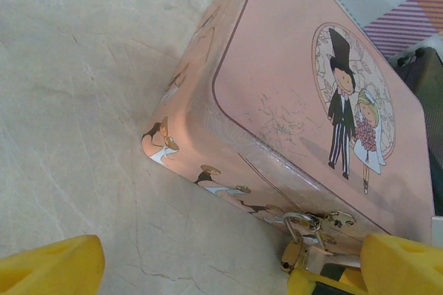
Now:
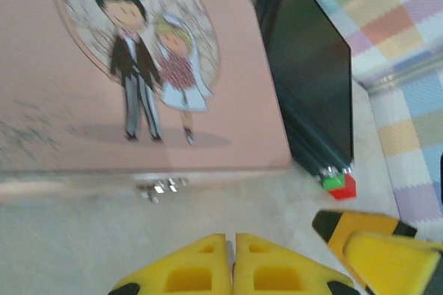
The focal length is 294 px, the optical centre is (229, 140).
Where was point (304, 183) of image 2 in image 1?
hidden
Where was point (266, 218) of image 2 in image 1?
hidden
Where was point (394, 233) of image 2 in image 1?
out of view
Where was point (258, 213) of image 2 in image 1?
hidden
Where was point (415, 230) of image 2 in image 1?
out of view
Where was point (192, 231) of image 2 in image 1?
hidden
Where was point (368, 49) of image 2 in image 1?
out of view
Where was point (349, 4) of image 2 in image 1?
out of view
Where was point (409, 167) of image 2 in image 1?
out of view
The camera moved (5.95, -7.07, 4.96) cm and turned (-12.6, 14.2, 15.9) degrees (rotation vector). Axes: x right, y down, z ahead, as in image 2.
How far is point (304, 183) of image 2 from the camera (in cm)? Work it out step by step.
Match in image 1: hidden, so can't triangulate
Depth ≈ 42.3 cm
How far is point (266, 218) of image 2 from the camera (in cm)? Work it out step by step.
Match in image 1: hidden, so can't triangulate
Depth ≈ 33.8 cm
